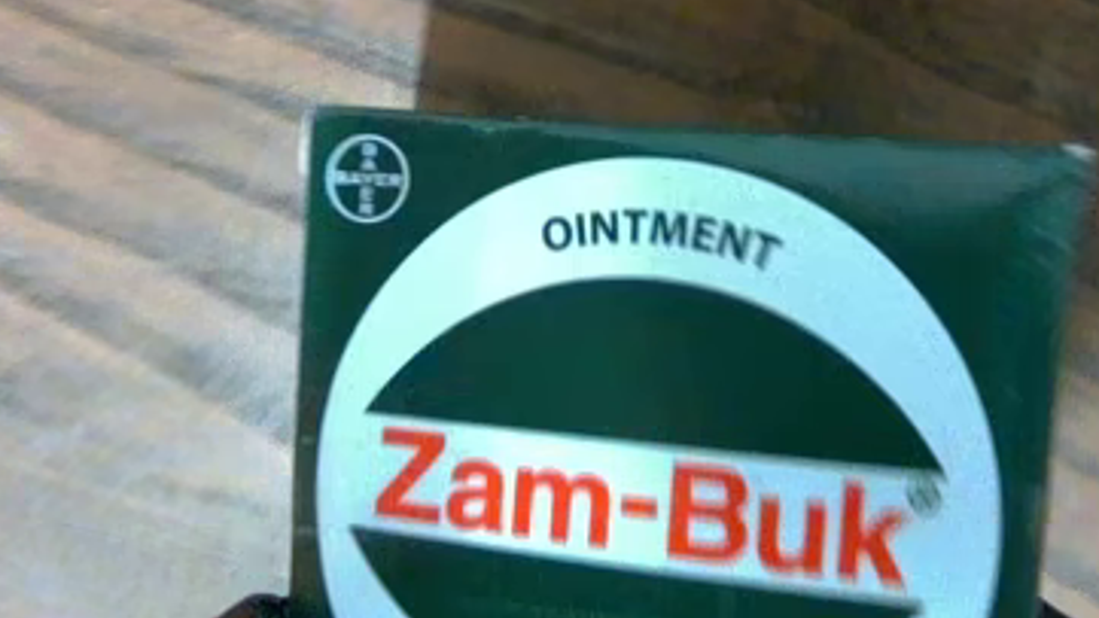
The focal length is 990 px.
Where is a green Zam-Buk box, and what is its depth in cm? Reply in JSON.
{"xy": [680, 366], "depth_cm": 7.7}
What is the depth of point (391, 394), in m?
0.080
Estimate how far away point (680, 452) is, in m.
0.077
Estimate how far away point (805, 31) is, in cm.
9.8
